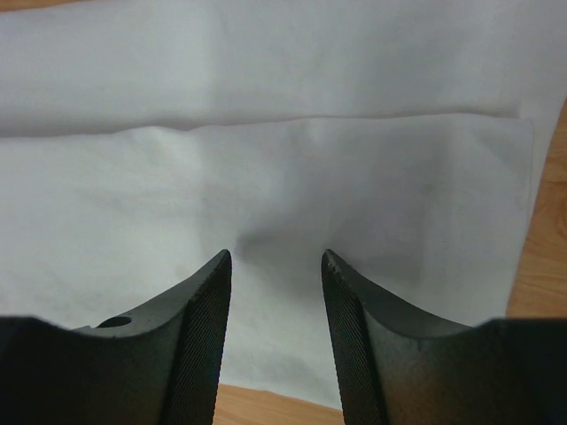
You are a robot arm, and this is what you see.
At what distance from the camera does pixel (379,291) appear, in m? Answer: 0.095m
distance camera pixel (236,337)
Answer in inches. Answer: 7.3in
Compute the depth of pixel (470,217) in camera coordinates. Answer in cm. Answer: 13.6cm
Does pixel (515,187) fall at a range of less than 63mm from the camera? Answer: no
